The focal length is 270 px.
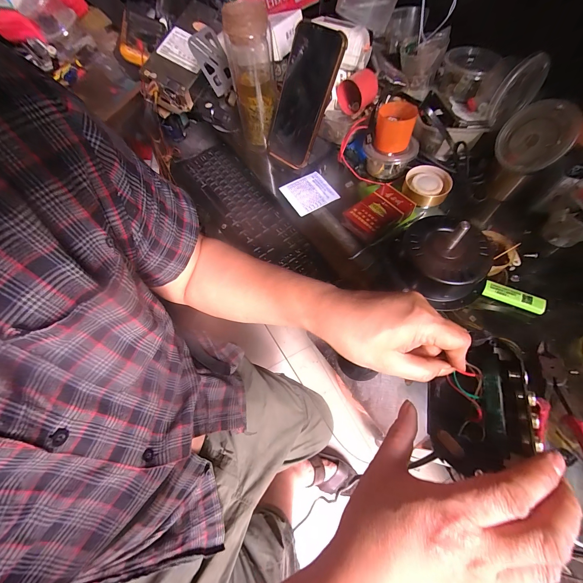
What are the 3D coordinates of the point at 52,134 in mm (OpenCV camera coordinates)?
(-163, -107, 182)

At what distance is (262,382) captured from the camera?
1.812 feet

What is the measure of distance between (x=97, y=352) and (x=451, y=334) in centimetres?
30.6

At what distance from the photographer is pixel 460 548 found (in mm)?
171

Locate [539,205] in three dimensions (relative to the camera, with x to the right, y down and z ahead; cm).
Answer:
(35.2, -12.2, 38.0)

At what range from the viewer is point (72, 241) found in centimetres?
20.3

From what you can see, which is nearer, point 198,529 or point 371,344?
point 371,344

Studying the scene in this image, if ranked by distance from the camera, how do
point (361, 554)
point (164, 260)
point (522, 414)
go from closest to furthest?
point (361, 554) < point (522, 414) < point (164, 260)

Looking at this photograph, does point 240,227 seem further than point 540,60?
Yes

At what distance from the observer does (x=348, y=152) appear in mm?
447

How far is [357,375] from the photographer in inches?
15.75

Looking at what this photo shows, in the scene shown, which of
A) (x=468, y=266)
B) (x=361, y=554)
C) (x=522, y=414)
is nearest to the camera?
(x=361, y=554)

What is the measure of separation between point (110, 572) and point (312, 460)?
2.088 ft

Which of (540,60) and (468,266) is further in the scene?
(540,60)

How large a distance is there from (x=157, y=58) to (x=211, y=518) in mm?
821

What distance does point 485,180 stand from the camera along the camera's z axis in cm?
38.6

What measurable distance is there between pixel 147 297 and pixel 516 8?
22.92 inches

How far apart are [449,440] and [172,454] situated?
0.931 feet

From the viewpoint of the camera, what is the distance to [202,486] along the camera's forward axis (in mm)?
414

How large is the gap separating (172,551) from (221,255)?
1.348 feet

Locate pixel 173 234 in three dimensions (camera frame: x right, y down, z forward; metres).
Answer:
(-0.134, -0.065, 0.303)

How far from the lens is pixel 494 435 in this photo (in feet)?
0.76

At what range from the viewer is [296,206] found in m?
0.42
